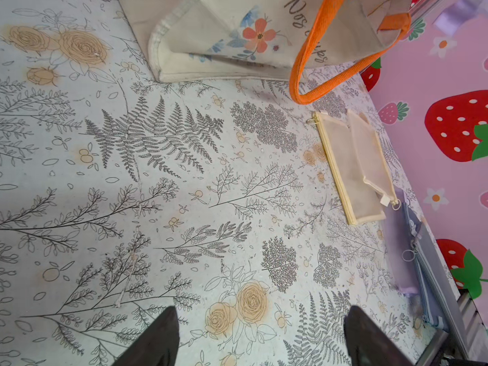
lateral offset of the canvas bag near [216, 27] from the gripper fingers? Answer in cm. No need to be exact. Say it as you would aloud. Left six centimetres
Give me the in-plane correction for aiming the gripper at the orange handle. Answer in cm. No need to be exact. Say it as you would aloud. Right seventeen centimetres / up thirteen centimetres
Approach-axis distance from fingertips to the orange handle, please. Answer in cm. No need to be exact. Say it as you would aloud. Twenty-nine centimetres
